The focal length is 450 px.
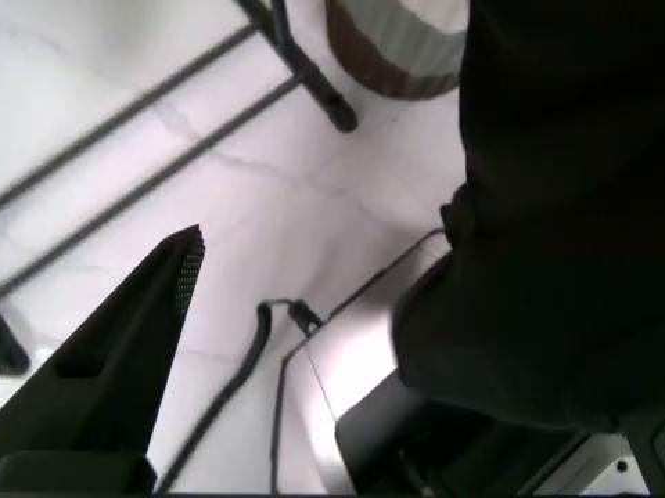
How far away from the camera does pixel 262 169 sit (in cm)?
83.0

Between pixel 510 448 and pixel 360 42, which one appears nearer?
pixel 510 448

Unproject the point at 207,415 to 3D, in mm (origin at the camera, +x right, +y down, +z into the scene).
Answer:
(-208, 278, 745)

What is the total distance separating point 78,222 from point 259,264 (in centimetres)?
34.2

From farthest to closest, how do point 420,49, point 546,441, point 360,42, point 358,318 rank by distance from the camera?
point 360,42 > point 420,49 > point 358,318 > point 546,441

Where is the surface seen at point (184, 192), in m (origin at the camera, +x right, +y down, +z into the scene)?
(-0.270, -0.102, 0.824)

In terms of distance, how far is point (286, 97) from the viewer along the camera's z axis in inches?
33.70

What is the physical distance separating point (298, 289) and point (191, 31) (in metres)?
0.56

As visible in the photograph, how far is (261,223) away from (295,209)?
0.07 m

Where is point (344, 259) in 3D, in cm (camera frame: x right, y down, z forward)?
(2.1, 1.9, 79.7)

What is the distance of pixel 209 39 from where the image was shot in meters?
0.88

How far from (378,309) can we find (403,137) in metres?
0.42

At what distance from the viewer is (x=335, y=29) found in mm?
777

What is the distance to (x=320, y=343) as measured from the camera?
0.52m

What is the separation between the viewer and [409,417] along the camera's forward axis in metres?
0.51

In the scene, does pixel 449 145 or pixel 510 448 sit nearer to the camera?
pixel 510 448

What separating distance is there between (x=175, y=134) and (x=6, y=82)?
35.7 centimetres

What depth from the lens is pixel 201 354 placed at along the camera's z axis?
0.77m

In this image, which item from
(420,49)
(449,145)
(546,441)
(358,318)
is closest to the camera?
(546,441)

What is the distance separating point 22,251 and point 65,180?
147mm

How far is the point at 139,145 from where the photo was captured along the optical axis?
2.767 ft

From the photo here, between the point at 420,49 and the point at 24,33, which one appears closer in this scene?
the point at 420,49

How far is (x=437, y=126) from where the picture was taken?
2.763 feet
